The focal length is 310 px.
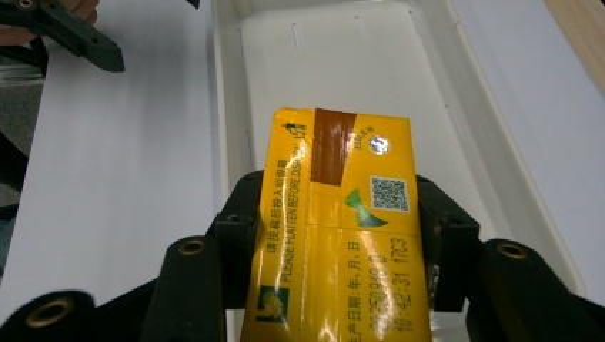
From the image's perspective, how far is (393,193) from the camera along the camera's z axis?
83mm

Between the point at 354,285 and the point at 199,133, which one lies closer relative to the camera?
the point at 354,285

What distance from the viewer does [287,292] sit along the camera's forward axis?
0.071 m

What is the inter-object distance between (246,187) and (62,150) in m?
0.255

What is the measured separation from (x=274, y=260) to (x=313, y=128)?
3.9 centimetres

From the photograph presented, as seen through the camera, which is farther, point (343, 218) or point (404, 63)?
point (404, 63)

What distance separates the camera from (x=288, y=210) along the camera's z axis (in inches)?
3.16

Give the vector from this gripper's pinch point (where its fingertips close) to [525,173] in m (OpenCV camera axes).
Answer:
(0.141, -0.005, 0.093)

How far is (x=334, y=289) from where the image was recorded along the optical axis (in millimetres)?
71

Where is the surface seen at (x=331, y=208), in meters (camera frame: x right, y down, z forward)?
(0.008, 0.010, 0.080)

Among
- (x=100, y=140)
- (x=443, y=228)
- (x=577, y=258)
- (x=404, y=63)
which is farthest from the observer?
(x=404, y=63)

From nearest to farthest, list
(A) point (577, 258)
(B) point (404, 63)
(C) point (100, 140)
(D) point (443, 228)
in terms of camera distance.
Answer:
(D) point (443, 228)
(A) point (577, 258)
(C) point (100, 140)
(B) point (404, 63)

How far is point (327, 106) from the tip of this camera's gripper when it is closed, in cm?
17.3

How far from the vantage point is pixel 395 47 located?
0.299 meters

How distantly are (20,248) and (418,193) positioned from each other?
0.284 meters

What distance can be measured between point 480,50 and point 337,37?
13.9 cm

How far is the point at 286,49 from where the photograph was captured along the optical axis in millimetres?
300

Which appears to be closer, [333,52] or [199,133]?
[199,133]

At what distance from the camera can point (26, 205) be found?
242 millimetres

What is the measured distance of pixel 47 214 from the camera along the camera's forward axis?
239 millimetres

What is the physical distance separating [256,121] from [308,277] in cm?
21.0

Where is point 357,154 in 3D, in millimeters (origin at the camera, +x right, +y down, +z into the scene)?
(16, -5, 88)

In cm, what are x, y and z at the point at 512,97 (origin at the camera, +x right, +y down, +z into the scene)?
(19.1, -6.6, 27.8)

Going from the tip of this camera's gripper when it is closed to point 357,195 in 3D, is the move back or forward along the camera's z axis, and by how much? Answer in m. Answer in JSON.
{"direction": "back", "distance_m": 0.030}

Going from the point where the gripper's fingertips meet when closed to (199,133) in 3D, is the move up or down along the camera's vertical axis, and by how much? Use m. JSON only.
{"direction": "up", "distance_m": 0.039}

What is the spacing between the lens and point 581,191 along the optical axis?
24.3 cm
